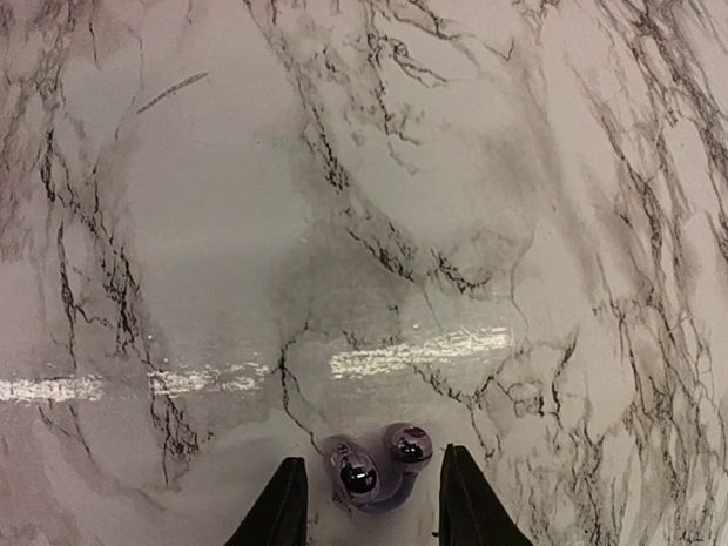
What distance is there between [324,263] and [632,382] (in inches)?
4.95

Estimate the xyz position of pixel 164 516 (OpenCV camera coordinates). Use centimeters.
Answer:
(-6.1, 7.5, 9.9)

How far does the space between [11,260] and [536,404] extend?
0.188 meters

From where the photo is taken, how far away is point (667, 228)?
147mm

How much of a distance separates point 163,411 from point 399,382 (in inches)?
2.81

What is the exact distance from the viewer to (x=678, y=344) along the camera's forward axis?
138mm

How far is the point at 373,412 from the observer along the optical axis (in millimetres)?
115

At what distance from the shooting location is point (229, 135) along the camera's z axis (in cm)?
12.3

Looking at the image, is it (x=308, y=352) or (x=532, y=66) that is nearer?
(x=308, y=352)

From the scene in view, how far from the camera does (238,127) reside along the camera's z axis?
0.407ft

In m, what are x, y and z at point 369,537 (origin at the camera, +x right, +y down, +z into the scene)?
(0.002, 0.082, 0.107)

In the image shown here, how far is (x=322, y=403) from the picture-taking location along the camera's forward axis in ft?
0.371

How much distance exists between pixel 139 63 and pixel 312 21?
0.069 metres

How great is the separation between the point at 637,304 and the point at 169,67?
0.202 m

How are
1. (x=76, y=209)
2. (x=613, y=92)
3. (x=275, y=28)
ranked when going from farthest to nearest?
(x=613, y=92) > (x=275, y=28) > (x=76, y=209)

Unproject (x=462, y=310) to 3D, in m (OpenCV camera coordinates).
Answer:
(0.031, 0.012, 0.125)

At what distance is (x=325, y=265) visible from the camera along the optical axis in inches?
4.75

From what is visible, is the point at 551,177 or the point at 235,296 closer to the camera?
the point at 235,296

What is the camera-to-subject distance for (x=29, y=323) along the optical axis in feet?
0.332

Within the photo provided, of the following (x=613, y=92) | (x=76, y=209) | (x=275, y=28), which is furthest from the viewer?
(x=613, y=92)

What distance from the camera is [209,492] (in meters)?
0.103

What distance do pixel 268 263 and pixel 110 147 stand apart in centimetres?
7.1
